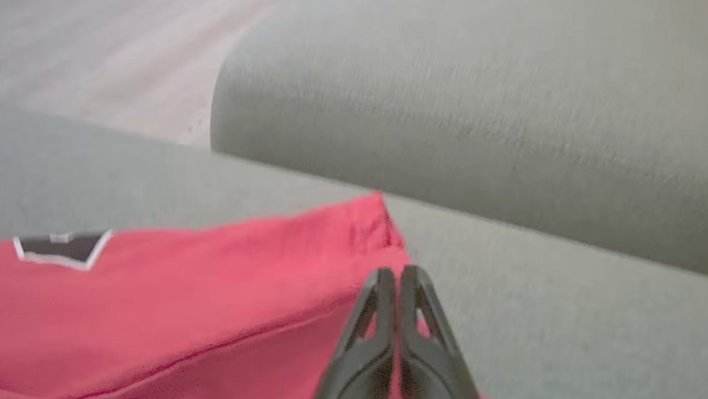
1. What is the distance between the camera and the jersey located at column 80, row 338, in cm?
about 17.2 centimetres
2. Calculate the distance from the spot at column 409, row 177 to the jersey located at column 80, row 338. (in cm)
about 29.8 centimetres
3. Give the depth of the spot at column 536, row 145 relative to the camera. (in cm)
about 37.3 centimetres
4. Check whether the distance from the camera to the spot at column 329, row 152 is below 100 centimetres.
yes
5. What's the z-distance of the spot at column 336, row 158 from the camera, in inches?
about 17.4 inches
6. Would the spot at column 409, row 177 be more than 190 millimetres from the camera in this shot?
yes
